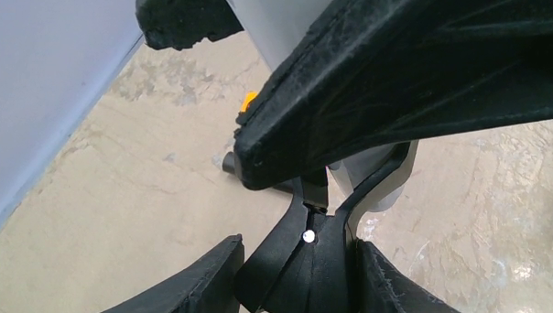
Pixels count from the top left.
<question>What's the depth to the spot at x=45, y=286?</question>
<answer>~49.4 centimetres.</answer>
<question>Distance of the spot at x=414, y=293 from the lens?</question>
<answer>~8.9 centimetres.</answer>
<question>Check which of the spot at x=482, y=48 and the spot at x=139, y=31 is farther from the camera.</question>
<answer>The spot at x=139, y=31.</answer>
